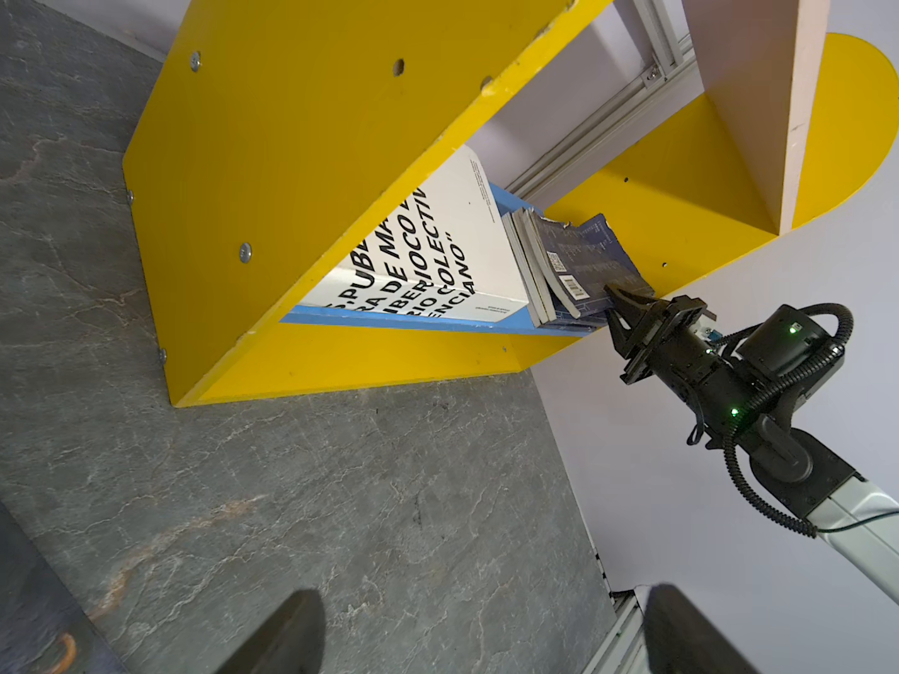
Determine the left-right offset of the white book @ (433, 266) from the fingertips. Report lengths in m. Approximately 0.026 m left.
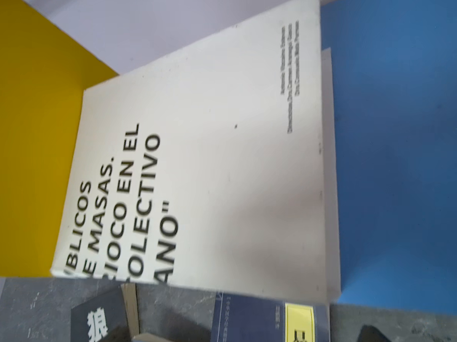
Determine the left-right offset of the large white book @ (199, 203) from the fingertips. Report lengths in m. Approximately 0.023 m left.
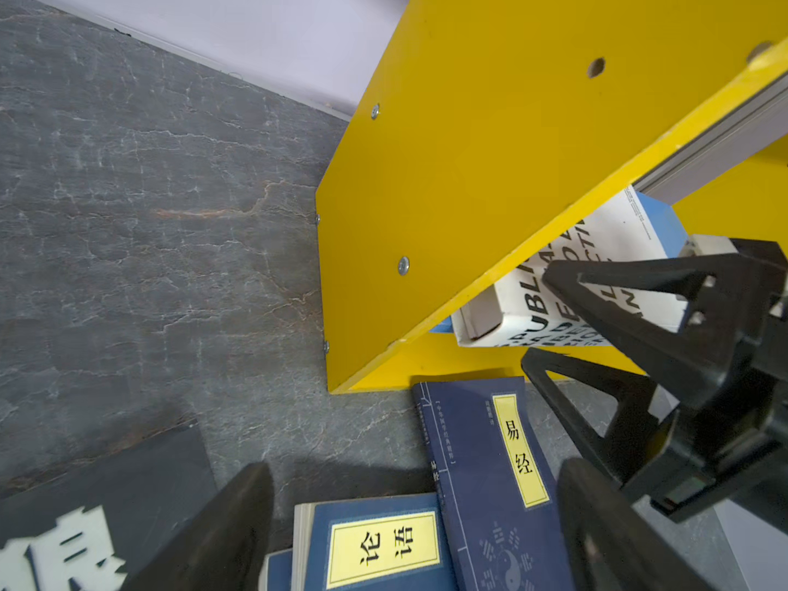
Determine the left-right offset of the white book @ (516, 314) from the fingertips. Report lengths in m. Approximately 0.054 m right.
